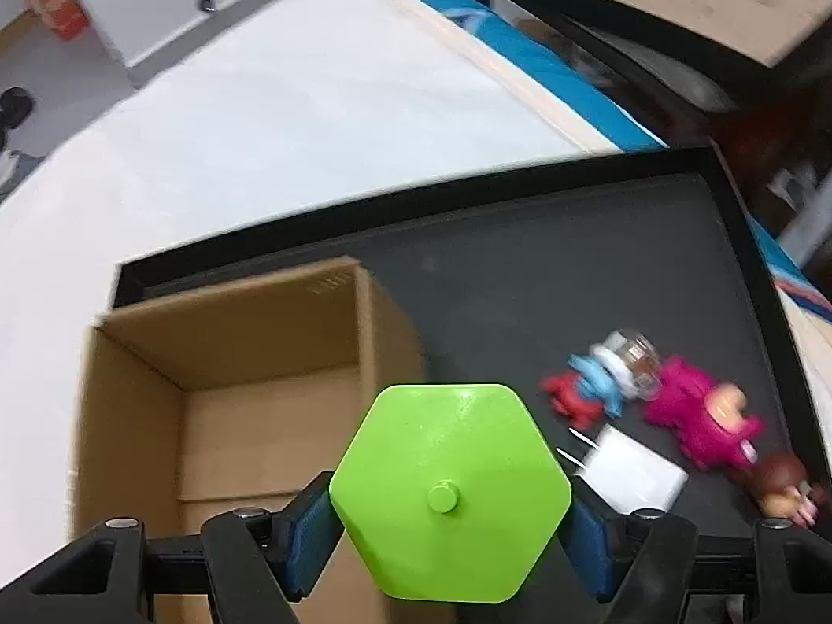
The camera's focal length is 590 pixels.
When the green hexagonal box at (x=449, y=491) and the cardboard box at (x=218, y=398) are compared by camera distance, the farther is the cardboard box.
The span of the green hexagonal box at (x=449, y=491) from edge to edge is 2 in.
